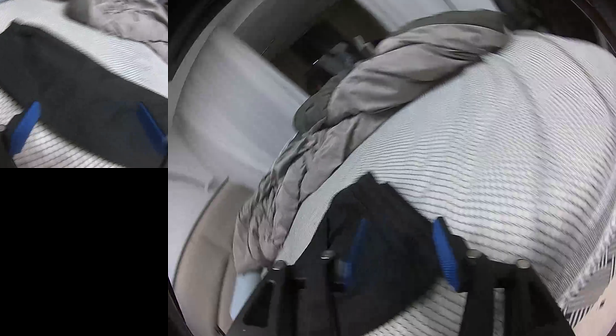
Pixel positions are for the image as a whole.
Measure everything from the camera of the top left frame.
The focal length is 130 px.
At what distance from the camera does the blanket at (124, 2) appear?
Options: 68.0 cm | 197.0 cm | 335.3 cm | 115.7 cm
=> 68.0 cm
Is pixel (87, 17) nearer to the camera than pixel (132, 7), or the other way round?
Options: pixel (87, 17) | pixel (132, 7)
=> pixel (87, 17)
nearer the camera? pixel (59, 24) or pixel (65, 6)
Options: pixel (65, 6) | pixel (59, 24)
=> pixel (59, 24)
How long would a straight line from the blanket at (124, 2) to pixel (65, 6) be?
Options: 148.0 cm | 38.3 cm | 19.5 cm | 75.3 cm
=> 38.3 cm
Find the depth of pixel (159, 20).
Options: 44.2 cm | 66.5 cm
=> 66.5 cm
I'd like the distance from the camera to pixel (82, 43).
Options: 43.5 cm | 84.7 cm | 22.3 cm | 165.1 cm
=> 43.5 cm
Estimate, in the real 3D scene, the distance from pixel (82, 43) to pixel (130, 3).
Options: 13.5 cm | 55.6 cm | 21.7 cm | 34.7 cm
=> 55.6 cm
